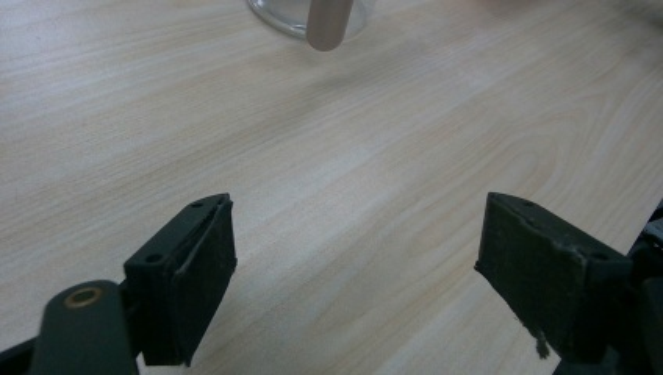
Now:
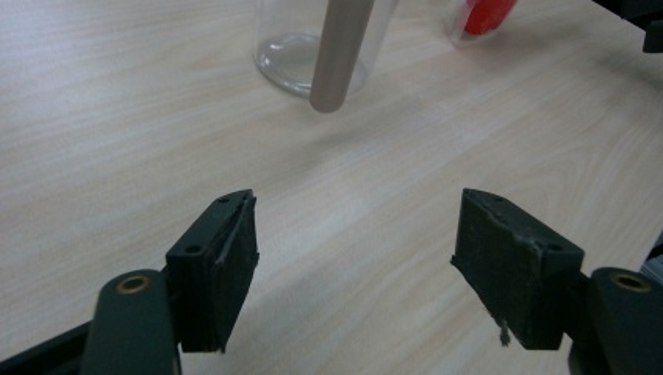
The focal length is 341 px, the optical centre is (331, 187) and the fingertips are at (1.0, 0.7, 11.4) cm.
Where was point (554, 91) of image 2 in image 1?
[567, 37]
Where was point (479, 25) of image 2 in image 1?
out of view
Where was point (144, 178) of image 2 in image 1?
[128, 120]
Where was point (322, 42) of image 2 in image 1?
out of view
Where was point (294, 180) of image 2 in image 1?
[291, 124]
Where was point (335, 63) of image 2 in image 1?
out of view
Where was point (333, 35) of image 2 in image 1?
out of view
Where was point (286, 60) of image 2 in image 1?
out of view
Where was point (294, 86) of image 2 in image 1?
[290, 27]
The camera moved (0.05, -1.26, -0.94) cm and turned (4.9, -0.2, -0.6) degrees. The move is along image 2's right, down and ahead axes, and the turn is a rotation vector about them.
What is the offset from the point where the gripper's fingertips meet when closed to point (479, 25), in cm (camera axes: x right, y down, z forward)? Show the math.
In image 1: out of view, so can't triangulate
Estimated depth ≈ 28.3 cm
Right of the camera ≈ 12.4 cm
Down from the camera ≈ -13.6 cm
Offset = (right, down, depth) - fingertips = (12.4, -13.6, 28.3) - (1.0, 0.7, 11.4) = (11.4, -14.3, 16.9) cm
Between the fingers? no
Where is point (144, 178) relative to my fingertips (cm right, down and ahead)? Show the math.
In image 1: (128, 120)
Lens distortion: small
Corrected for the turn = (128, 120) rotated by (-4.9, 0.2, 0.6) degrees = (133, 148)
Shift in y = 148 - 178 = -30 px
Pixels from centre = 148 - 187 = -39 px
Depth = (focal length · move down - pixels from centre · move ahead) / shift = (341 · (-1.26) - (-39) · (-0.94)) / (-30) = (-429.66 - 36.66) / (-30) = -466.32 / (-30) = 15.5 cm
Right of the camera = (x - centre x) · depth / focal length = (144 - 331) · 15.5 / 341 = -8.5 cm
Down from the camera = (y - centre y) · depth / focal length = (178 - 187) · 15.5 / 341 = -0.4 cm
Offset = (right, down, depth) - fingertips = (-8.5, -0.4, 15.5) - (1.0, 0.7, 11.4) = (-9.5, -1.1, 4.1) cm
Between the fingers? no
